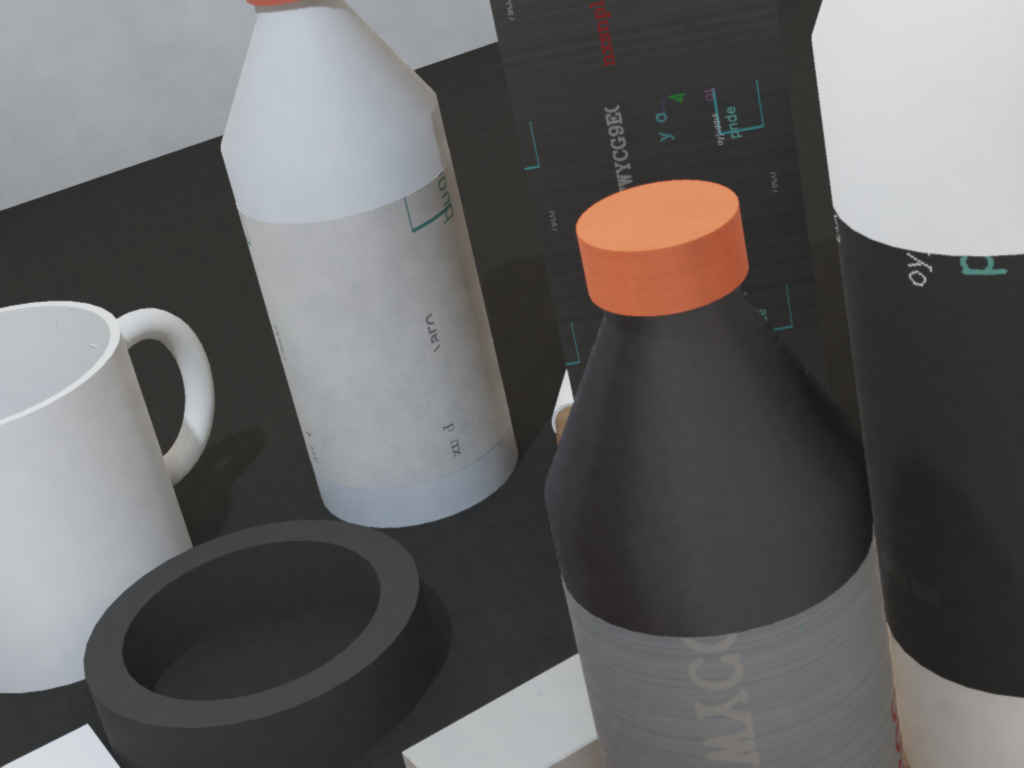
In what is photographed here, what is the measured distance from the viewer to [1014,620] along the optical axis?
0.413 metres

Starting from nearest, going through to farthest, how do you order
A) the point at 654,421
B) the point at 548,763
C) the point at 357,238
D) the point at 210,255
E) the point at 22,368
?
the point at 654,421 → the point at 548,763 → the point at 357,238 → the point at 22,368 → the point at 210,255

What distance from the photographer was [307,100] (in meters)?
0.558

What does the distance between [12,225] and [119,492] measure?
40.9 cm

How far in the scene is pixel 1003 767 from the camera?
0.436 meters

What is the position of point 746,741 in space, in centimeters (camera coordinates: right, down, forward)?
(4.5, 6.9, 36.5)

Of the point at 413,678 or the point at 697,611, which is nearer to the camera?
the point at 697,611

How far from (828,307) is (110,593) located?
0.280m

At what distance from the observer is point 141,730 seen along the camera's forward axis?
512mm

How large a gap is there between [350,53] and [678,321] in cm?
24.8

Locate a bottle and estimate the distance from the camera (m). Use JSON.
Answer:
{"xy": [713, 514], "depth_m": 0.345}

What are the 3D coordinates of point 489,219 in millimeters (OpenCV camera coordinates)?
(-10, -72, 826)

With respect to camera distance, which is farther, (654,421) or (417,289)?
(417,289)

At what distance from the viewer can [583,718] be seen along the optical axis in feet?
1.581

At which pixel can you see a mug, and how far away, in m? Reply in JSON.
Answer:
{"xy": [84, 476], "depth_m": 0.555}

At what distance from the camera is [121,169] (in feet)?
3.212

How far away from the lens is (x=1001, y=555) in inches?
15.99

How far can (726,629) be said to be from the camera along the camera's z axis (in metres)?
0.353

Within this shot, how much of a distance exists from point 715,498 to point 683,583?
1.7 cm
